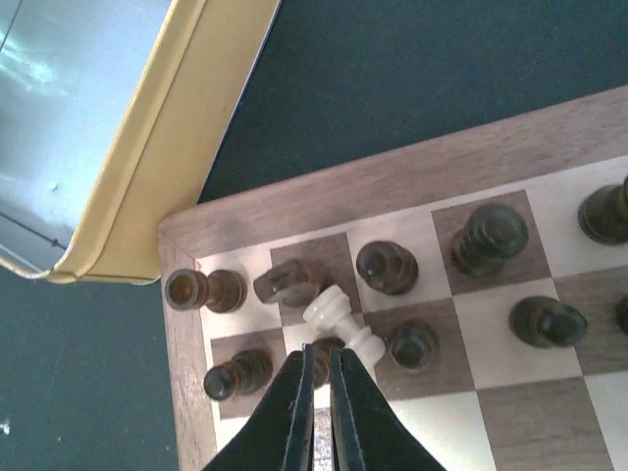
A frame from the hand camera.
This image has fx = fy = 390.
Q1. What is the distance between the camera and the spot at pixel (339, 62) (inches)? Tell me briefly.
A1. About 7.1 in.

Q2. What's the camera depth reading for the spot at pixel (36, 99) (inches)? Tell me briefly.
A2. 9.4 in, roughly.

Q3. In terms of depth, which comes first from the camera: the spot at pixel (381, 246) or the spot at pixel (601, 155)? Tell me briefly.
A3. That would be the spot at pixel (381, 246).

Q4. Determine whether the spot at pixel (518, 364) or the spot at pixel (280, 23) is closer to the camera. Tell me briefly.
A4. That's the spot at pixel (518, 364).

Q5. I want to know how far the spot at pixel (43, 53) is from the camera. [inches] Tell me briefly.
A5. About 9.6 in.

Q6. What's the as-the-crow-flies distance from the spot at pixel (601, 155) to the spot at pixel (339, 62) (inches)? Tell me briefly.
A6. Roughly 4.5 in.

